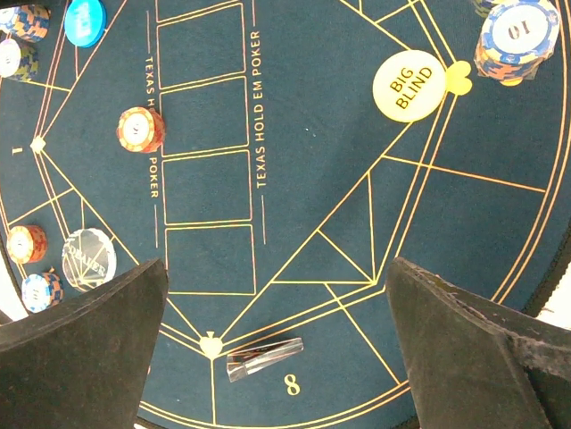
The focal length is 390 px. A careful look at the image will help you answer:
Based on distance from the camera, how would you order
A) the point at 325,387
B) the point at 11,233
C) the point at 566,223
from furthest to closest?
the point at 11,233
the point at 325,387
the point at 566,223

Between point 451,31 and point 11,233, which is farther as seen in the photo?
point 11,233

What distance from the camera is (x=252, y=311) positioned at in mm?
327

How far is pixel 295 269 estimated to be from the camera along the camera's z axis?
313 millimetres

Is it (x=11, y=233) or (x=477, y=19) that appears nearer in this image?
(x=477, y=19)

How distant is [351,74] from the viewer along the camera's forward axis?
0.30 m

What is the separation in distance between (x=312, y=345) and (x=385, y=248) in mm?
98

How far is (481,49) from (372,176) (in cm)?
10.6

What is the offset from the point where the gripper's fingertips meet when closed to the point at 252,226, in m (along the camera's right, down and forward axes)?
(-0.024, -0.010, 0.177)

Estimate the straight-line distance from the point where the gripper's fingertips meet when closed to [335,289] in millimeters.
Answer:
164

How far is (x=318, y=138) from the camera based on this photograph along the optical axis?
307 mm

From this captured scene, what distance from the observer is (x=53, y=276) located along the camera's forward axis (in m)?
0.40

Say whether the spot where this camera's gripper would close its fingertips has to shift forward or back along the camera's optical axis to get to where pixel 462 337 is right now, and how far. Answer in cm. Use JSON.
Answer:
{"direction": "back", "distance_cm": 6.1}

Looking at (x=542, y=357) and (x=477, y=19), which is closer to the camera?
(x=542, y=357)

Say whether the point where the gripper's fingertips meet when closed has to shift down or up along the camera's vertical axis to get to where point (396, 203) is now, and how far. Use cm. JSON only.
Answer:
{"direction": "up", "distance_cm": 2.8}

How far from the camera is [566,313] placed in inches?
10.02

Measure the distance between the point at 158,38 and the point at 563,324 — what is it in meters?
0.40

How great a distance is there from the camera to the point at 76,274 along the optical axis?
0.39 metres

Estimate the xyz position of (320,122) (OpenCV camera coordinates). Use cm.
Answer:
(2.8, -7.2, 30.6)

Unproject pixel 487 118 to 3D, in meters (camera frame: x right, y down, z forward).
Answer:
(0.138, -0.066, 0.267)

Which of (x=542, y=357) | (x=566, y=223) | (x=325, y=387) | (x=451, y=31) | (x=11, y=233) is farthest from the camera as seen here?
(x=11, y=233)

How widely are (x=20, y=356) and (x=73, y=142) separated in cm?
38.5

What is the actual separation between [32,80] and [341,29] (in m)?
0.34

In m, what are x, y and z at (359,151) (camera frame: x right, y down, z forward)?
(0.056, -0.048, 0.296)

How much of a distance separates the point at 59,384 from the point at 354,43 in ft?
0.96

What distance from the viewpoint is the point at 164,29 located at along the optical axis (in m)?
0.35

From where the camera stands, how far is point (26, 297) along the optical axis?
0.40m
